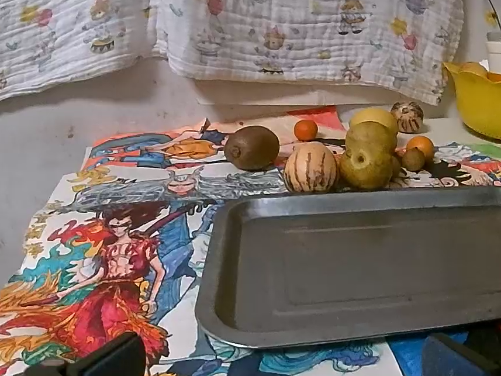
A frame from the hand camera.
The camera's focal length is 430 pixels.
> Depth reading at the striped melon at (310, 170)?
around 39.4 centimeters
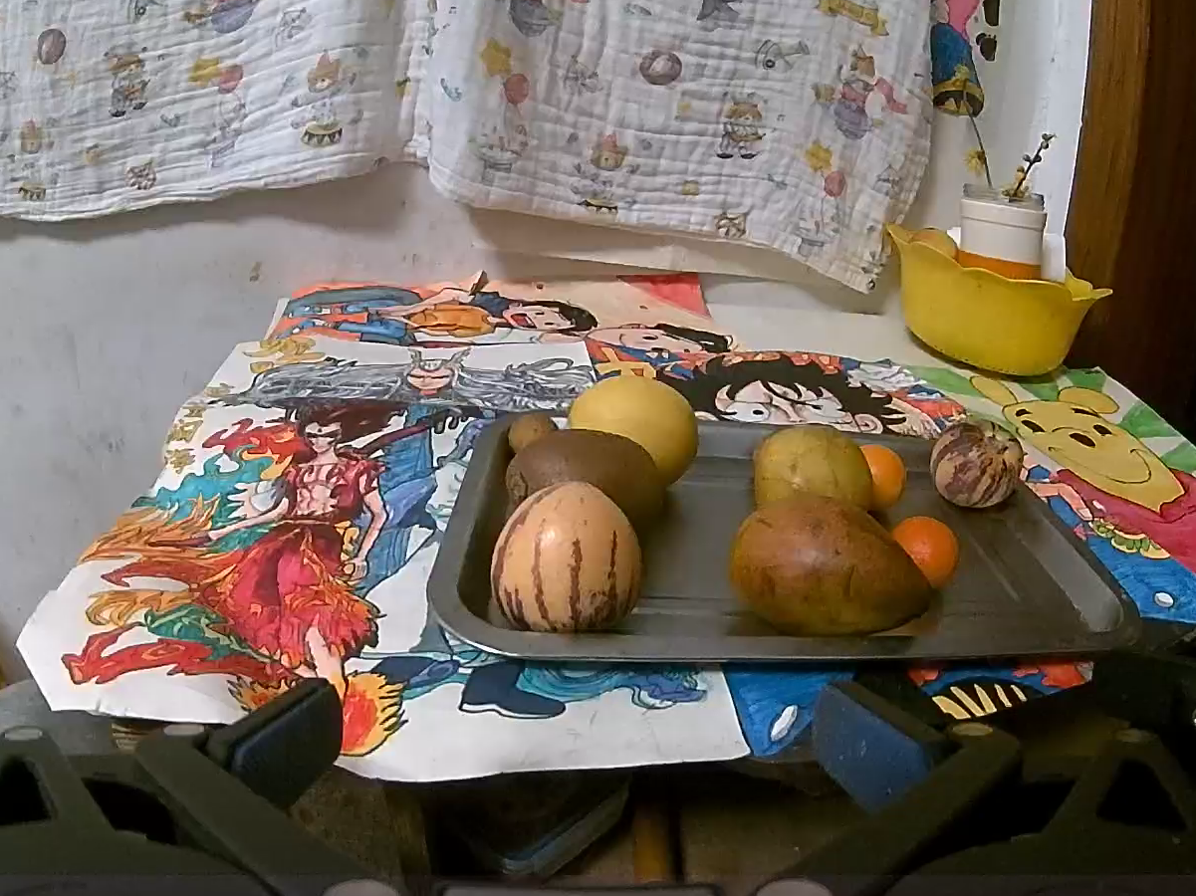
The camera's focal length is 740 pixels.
> Depth reading at the patterned cloth at (650, 24)?
around 52.6 centimeters
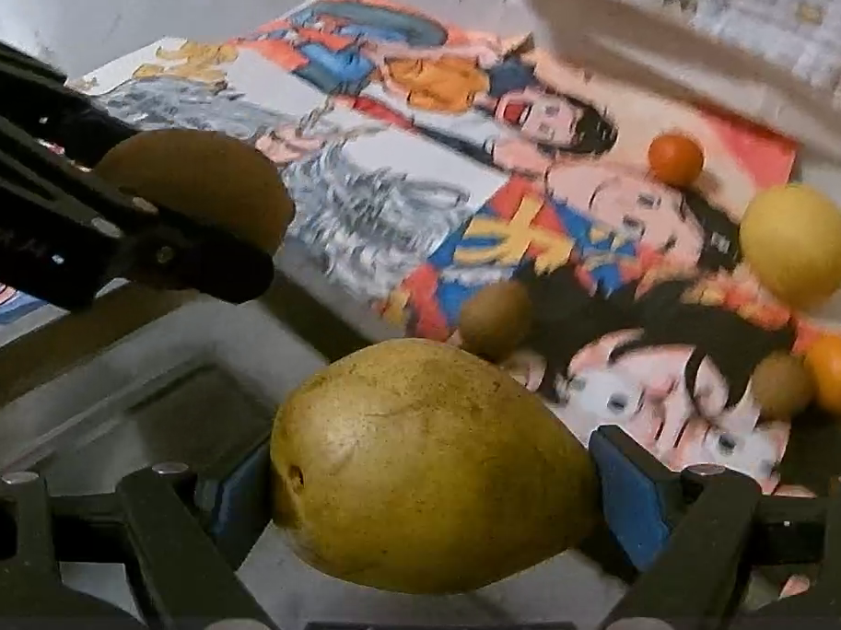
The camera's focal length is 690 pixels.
> Depth reading at the yellow fruit at (419, 471)?
around 11.2 centimeters
